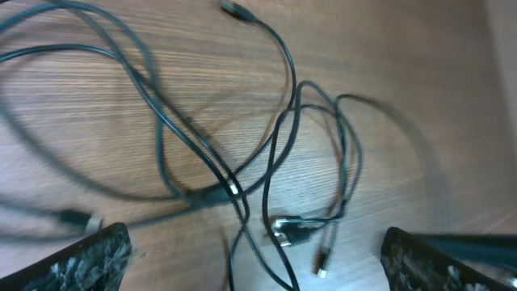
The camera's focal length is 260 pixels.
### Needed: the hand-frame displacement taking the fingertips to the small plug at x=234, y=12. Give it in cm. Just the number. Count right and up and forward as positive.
(-2.2, 7.7, 20.1)

